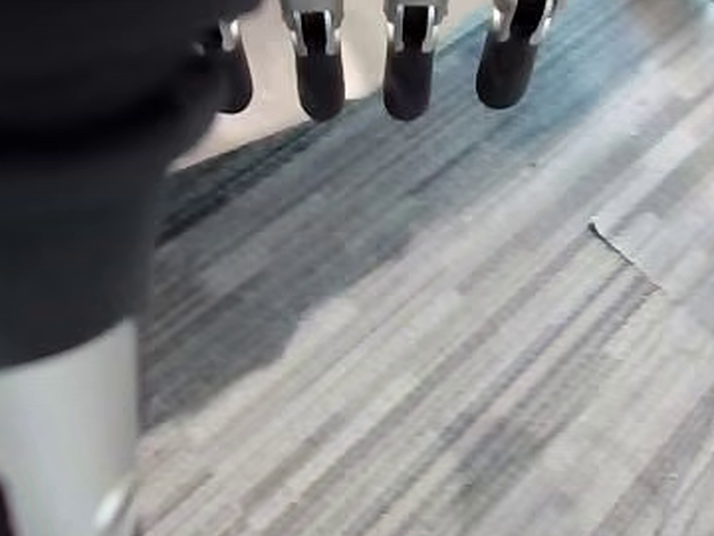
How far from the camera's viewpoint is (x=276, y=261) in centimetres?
68.1

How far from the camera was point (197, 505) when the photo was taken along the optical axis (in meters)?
0.57

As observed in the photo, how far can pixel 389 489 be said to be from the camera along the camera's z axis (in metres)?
0.58

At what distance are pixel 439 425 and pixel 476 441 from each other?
38 mm

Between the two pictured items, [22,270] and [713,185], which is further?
[713,185]

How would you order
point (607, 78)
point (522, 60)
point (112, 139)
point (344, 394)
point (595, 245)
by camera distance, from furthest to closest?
point (607, 78)
point (595, 245)
point (344, 394)
point (522, 60)
point (112, 139)

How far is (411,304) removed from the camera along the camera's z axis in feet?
2.16

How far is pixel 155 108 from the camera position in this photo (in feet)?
0.22

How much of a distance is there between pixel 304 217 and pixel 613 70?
489 millimetres

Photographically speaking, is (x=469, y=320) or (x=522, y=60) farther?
(x=469, y=320)

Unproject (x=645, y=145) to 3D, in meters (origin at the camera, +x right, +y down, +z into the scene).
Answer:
(0.373, -0.158, 0.775)

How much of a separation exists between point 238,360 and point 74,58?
23.06 inches

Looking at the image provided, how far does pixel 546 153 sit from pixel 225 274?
41.8cm

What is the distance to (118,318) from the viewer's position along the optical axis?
0.08 m

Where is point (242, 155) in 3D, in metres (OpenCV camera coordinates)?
(-0.136, -0.136, 0.750)

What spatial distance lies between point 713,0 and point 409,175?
59.2 centimetres

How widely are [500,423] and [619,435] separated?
0.12 metres

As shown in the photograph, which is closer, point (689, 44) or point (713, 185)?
point (713, 185)

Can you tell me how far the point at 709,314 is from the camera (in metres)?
0.67

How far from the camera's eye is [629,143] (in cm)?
77.6

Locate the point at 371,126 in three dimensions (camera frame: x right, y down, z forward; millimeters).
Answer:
(19, -180, 777)

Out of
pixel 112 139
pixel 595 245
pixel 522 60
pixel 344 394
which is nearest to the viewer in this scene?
pixel 112 139

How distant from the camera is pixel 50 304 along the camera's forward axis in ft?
0.23
